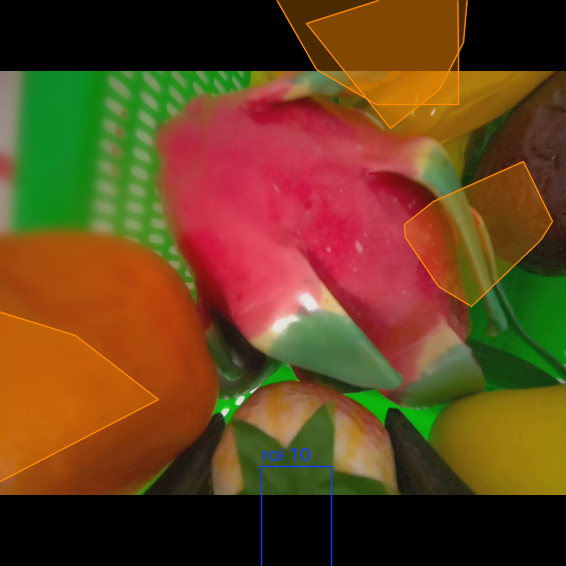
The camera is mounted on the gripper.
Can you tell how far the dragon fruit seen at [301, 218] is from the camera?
6 cm.
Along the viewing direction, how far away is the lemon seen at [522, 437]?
6 cm.
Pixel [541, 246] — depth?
8 cm.
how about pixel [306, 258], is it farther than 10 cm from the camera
No.
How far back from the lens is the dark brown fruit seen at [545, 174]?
7 cm.
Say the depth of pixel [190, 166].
7 cm.
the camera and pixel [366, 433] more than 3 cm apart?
Yes.
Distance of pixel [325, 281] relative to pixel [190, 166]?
5 cm.
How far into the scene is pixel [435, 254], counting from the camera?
6 cm.
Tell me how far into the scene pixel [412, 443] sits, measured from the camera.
7 cm.
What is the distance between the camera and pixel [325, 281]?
6 cm.
